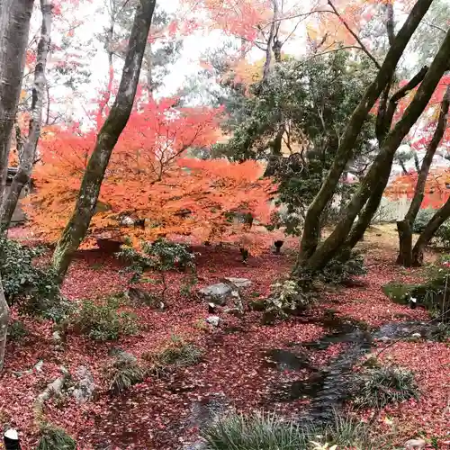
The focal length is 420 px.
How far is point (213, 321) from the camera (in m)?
9.562
